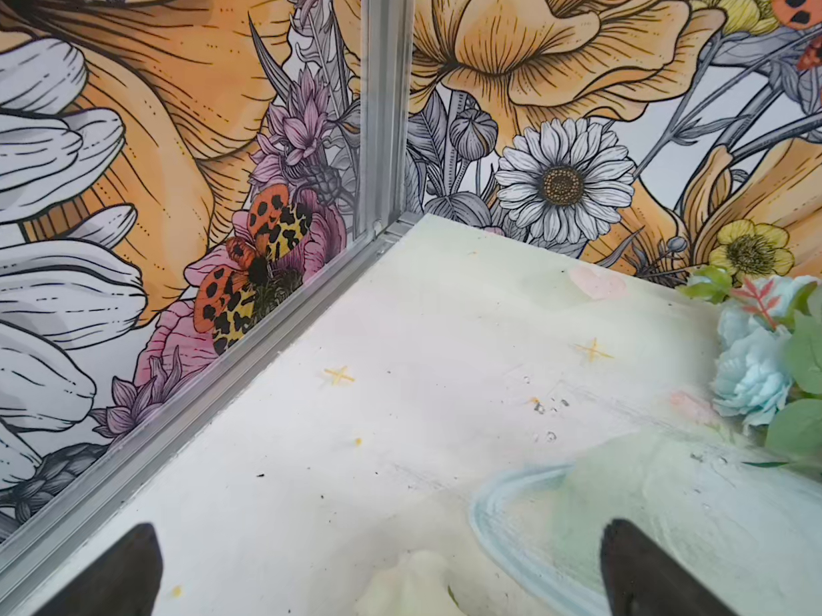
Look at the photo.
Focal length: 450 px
How far does the hand have to reach forward to get level with the white bloom at [563, 174]?
A: 52.8 in
B: 7.3 in
C: 14.2 in
D: 27.3 in
=> C: 14.2 in
Tell me whether the white bloom at [563, 174] is left or right of the end effector.
A: left
B: right
=> B: right
